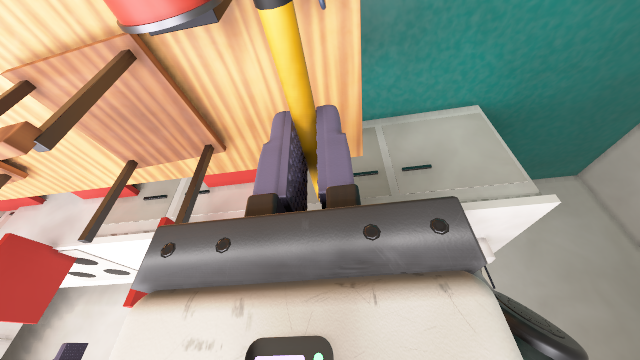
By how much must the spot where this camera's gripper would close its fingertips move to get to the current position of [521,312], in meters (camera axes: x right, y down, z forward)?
(0.220, 0.166, 0.116)

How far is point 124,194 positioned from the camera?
1.695 meters

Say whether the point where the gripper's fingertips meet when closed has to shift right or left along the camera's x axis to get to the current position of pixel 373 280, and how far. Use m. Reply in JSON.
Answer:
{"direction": "right", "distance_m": 0.018}

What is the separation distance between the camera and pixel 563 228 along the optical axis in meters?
2.162

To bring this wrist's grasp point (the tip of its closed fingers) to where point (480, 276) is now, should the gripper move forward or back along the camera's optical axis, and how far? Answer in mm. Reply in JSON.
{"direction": "forward", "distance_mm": 289}

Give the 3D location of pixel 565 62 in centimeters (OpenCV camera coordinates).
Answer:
(157.1, -75.2, 146.7)

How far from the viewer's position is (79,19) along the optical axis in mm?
565

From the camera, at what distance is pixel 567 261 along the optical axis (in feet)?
6.565

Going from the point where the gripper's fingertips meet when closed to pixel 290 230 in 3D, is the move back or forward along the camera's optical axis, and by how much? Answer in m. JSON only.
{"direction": "back", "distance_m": 0.062}

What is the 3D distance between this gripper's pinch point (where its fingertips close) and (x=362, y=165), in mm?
1444

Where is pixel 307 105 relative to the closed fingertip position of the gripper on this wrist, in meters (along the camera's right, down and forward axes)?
(-0.001, -0.008, -0.028)

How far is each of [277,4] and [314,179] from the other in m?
0.092

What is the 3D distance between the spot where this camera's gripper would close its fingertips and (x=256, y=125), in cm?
76.7

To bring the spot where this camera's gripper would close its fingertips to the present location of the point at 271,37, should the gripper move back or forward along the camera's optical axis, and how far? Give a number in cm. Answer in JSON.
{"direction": "back", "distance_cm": 5.0}

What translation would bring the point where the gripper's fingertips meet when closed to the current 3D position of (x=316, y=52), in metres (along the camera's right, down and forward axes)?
(-0.005, -0.331, 0.510)

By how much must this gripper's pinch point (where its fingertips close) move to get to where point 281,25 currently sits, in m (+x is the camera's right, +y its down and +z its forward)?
(-0.008, -0.026, -0.054)

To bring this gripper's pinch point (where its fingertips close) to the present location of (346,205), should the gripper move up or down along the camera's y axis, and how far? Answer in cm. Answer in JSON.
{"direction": "down", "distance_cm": 3.3}

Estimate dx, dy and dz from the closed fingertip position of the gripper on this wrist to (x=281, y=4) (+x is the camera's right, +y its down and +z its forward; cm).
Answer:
(-0.7, -2.9, -5.8)
